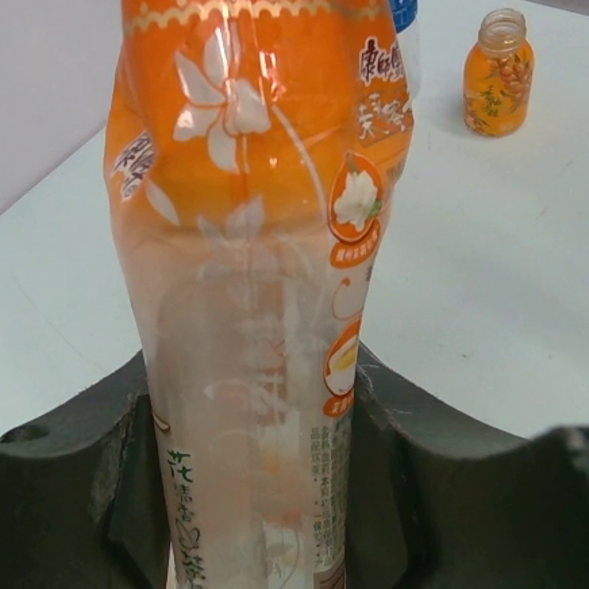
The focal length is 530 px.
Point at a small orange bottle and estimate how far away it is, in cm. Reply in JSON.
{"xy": [499, 68], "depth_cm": 48.3}
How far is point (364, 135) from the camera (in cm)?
7.9
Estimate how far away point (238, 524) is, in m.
0.10
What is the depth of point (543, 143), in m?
0.53
